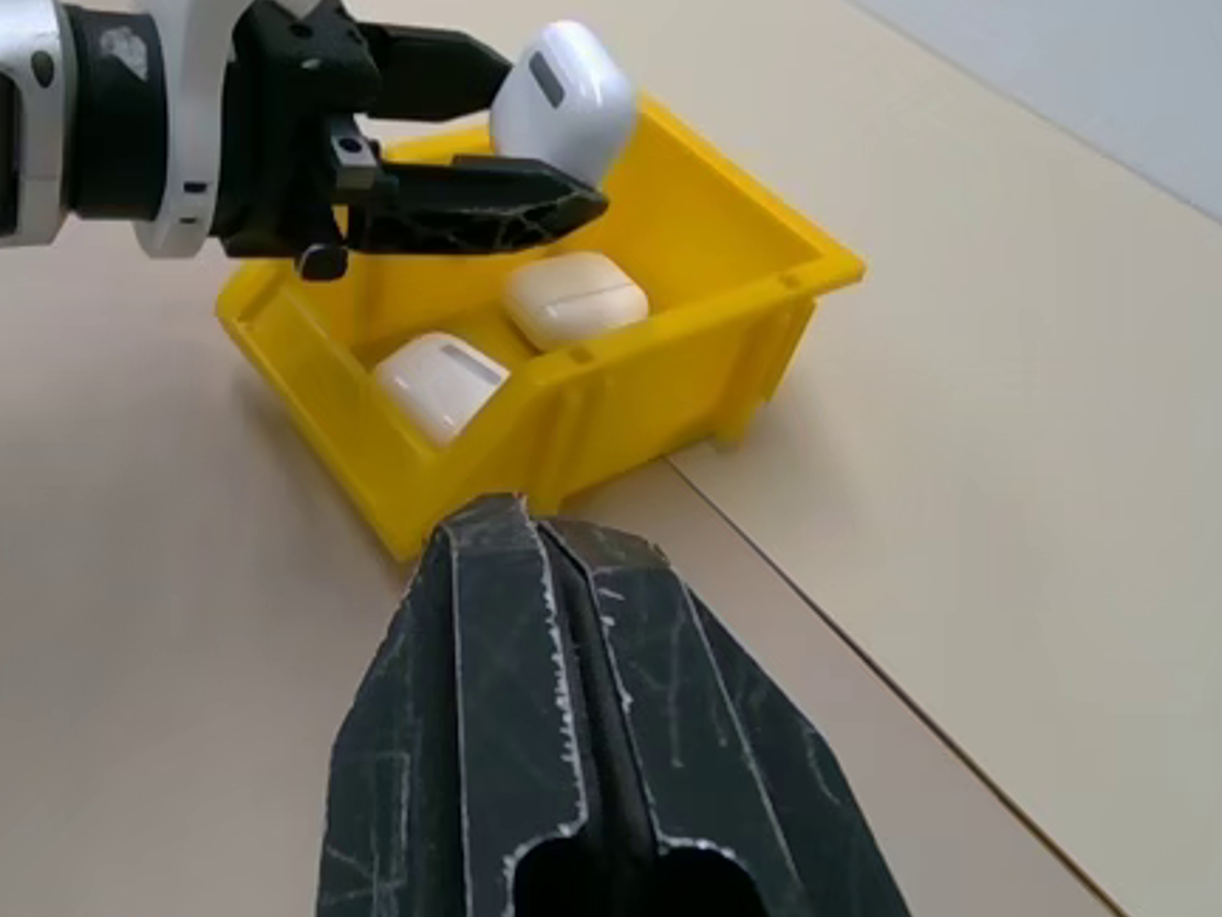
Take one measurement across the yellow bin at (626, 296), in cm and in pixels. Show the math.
Actual span ≈ 17.6 cm
Endpoints: (300, 427), (810, 223)
Apparent span = √((810 − 300)² + (427 − 223)²) = 549 px
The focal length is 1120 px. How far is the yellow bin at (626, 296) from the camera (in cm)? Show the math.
Distance = focal length × actual span ÷ apparent span = 1120 × 17.6 ÷ 549 = 35.9 cm
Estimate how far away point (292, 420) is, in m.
0.374
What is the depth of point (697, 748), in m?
0.064
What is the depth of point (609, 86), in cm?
31.1
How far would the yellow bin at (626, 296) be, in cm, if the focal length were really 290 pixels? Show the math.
Distance = focal length × actual span ÷ apparent span = 290 × 17.6 ÷ 549 = 9.3 cm
